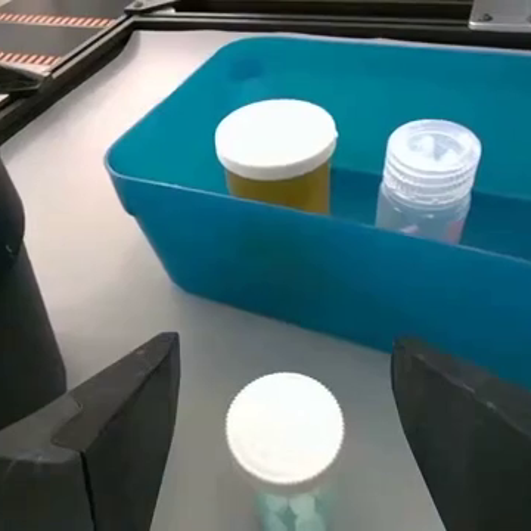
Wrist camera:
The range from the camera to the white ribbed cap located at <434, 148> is 16.7 centimetres.
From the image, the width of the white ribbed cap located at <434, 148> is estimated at 3.0 centimetres.
